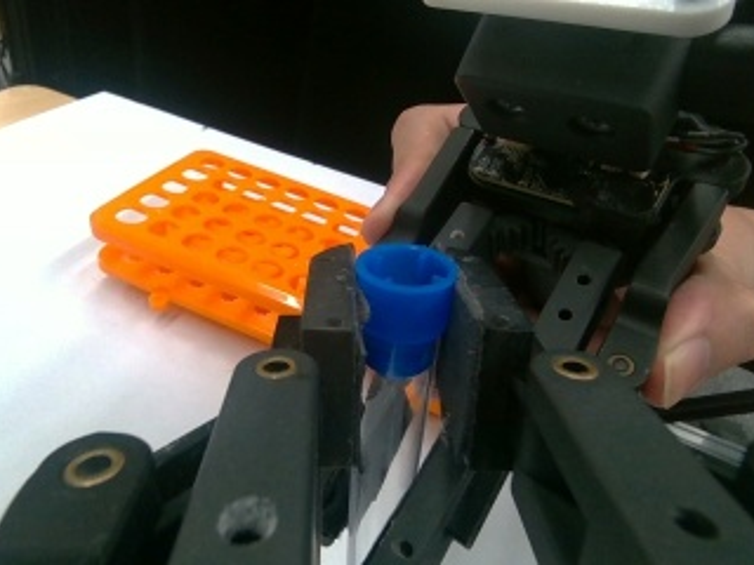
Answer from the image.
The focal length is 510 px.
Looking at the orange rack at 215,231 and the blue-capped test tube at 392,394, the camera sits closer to the blue-capped test tube.
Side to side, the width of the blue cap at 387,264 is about 1.4 centimeters.
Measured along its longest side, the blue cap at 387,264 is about 2.7 centimeters.
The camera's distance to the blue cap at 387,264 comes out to 10.6 centimeters.
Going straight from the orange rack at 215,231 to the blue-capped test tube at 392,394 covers 23.1 centimeters.
